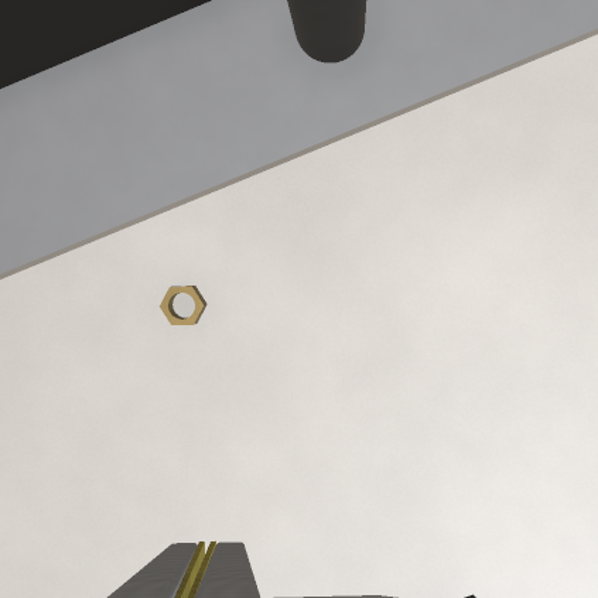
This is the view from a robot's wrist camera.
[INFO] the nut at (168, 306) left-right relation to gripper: Left
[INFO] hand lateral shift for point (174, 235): Left: 3.1 cm
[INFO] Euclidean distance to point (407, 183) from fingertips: 16.4 cm
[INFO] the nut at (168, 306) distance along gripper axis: 13.1 cm
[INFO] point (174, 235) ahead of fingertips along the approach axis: 13.8 cm
